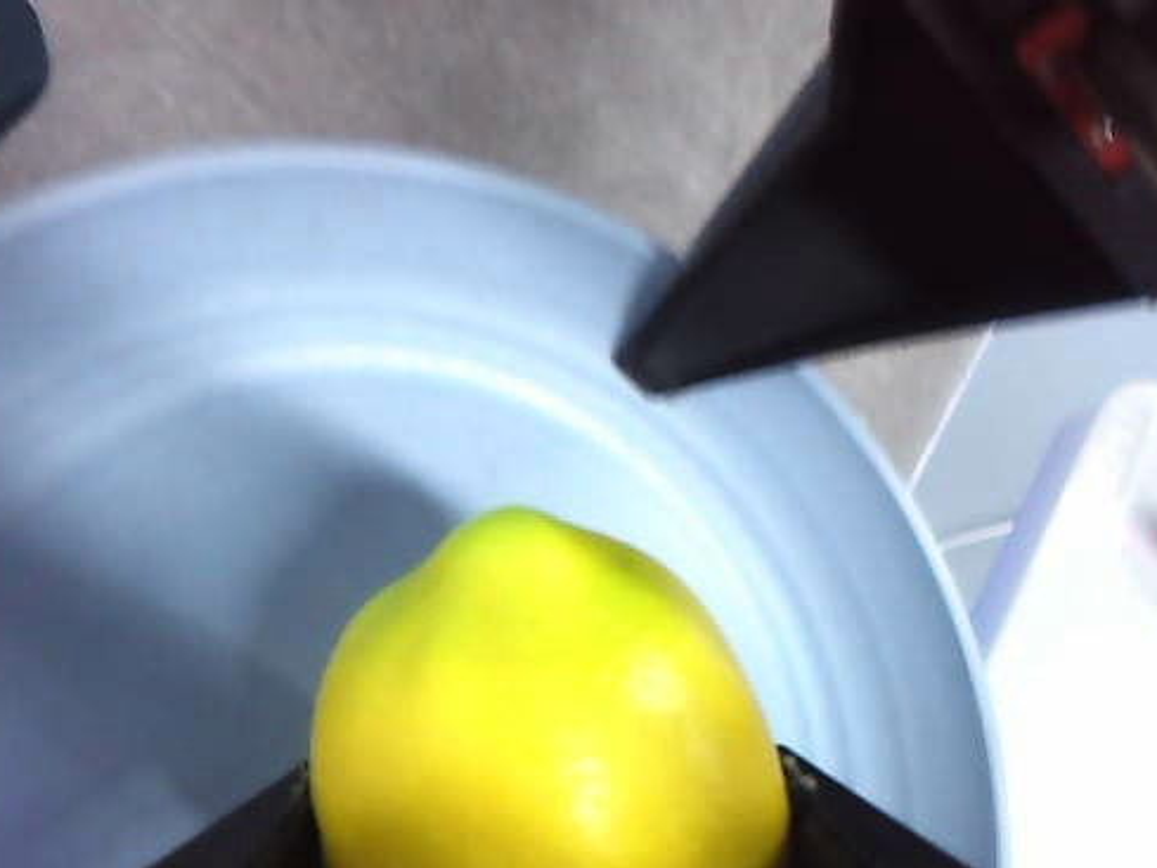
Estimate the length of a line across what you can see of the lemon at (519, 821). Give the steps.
Physical span ~ 4.9 cm
Opposite edges: (318, 821), (786, 821)
Apparent span = 786 - 318 = 468 px
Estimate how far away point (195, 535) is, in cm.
19.2
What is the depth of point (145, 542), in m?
0.188
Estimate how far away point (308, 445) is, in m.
0.198
